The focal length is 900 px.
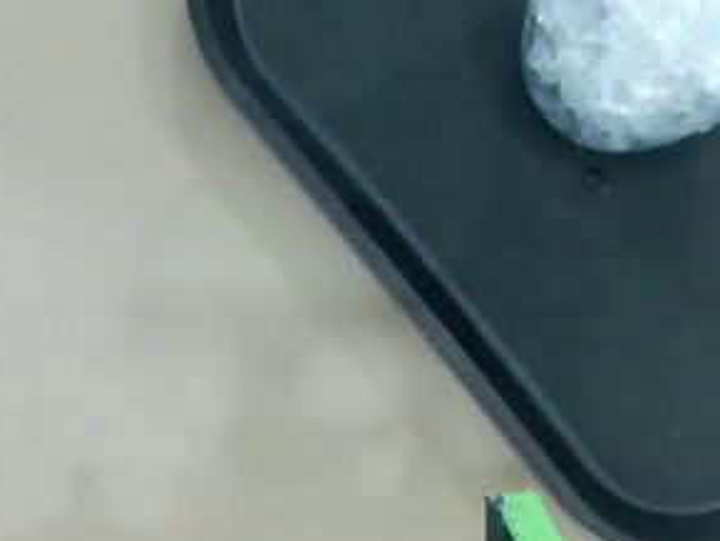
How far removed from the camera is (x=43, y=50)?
0.266 m

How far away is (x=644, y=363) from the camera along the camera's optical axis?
0.877 ft

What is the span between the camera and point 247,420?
0.257 meters

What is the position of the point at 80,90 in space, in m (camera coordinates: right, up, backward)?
(-0.085, 0.056, -0.265)

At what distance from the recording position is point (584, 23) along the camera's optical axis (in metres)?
0.210

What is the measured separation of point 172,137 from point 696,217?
6.52 inches

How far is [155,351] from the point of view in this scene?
25.7 centimetres

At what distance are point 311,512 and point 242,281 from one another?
0.231 feet

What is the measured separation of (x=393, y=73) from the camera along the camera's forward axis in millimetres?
272

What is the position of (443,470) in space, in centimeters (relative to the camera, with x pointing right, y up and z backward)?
(2.5, -5.8, -25.9)

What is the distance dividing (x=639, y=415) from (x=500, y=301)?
0.056 m

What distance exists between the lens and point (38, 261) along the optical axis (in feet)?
0.846

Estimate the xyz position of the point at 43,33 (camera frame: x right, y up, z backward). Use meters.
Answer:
(-0.099, 0.076, -0.266)

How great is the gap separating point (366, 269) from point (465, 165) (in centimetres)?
4.4

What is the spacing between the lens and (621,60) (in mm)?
207

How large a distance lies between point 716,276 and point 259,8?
0.545 feet

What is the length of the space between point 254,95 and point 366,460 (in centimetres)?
11.1

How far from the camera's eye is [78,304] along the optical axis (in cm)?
25.7
